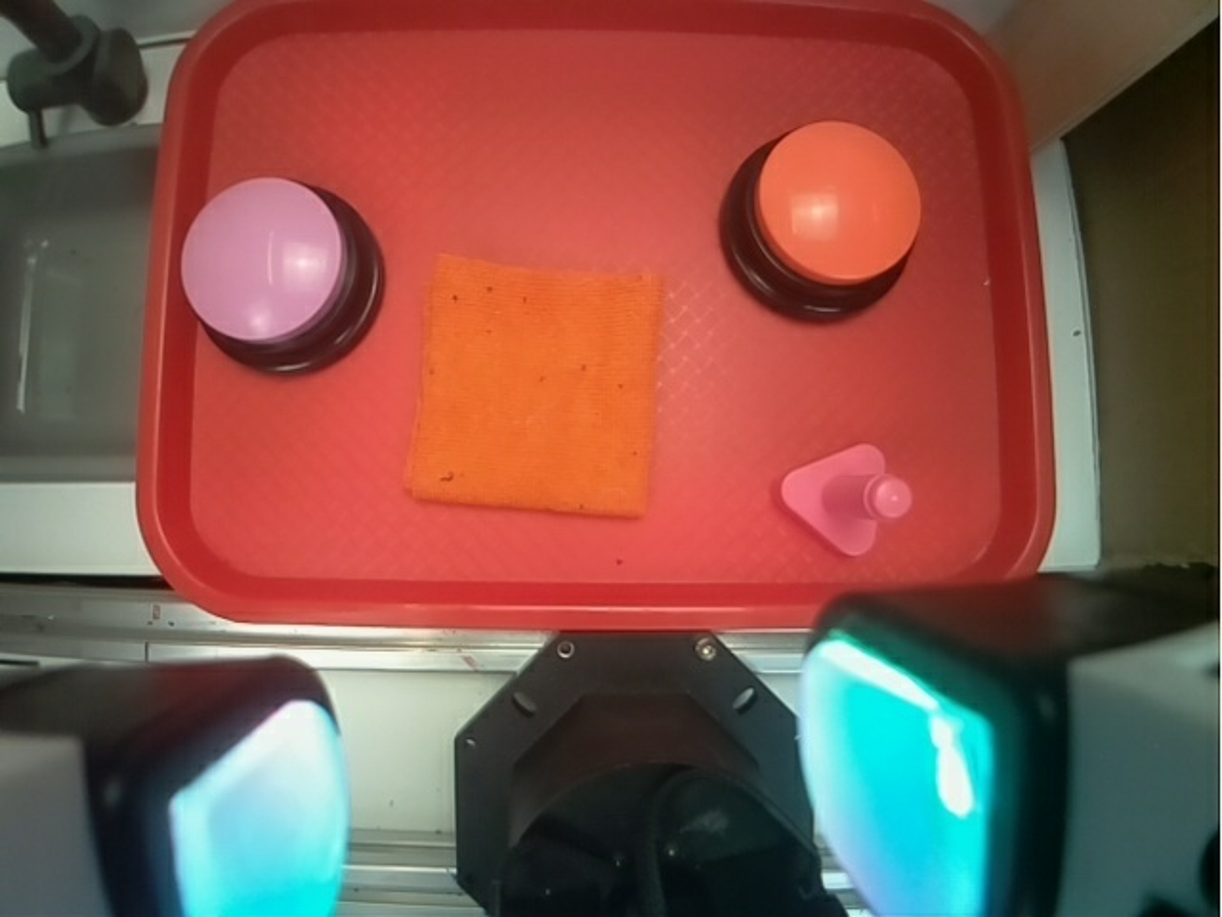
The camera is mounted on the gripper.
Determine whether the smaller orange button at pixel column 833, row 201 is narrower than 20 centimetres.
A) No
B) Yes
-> B) Yes
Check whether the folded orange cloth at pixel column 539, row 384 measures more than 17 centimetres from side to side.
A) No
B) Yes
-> A) No
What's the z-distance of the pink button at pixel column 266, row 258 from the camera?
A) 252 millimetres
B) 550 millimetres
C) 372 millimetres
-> A) 252 millimetres
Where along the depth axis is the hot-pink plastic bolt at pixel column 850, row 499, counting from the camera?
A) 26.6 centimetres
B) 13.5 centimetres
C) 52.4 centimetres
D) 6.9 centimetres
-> A) 26.6 centimetres
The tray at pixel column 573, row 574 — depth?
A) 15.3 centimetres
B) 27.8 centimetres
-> B) 27.8 centimetres
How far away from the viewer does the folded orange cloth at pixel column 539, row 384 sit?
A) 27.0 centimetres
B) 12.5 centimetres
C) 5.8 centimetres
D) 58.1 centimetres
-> A) 27.0 centimetres
